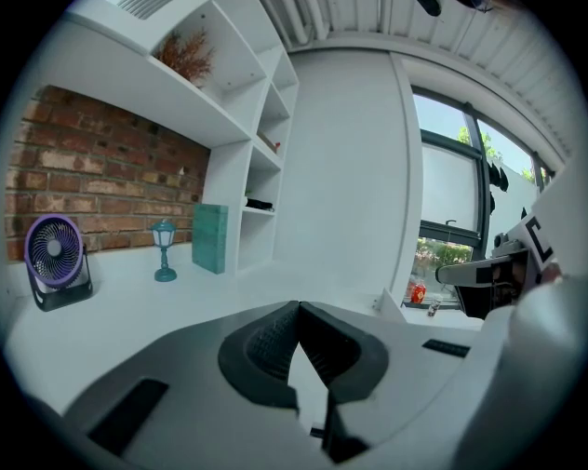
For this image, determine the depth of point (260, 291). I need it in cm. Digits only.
41.3
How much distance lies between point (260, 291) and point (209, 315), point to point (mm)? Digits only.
170
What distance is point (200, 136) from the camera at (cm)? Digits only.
40.3
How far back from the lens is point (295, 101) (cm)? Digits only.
66.2
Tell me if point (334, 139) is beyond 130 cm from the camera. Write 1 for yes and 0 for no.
0
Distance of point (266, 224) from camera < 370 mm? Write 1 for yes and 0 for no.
0
